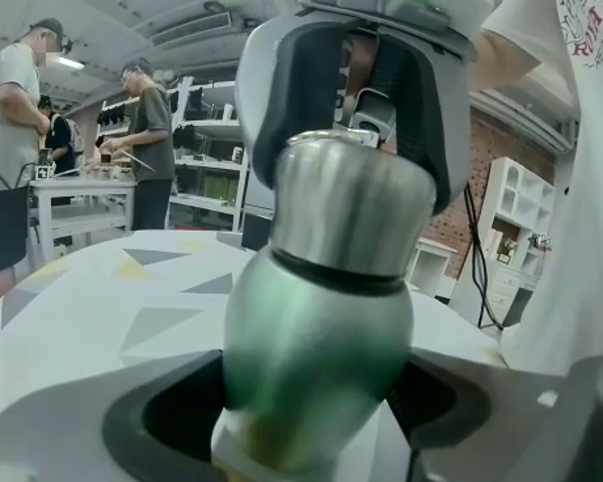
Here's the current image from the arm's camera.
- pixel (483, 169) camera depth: 1.870 metres
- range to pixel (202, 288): 0.210 metres
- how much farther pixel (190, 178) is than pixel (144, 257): 2.175 metres
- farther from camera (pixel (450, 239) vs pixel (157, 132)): pixel (450, 239)
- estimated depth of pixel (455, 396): 0.071 metres
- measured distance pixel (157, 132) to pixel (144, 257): 1.045 metres
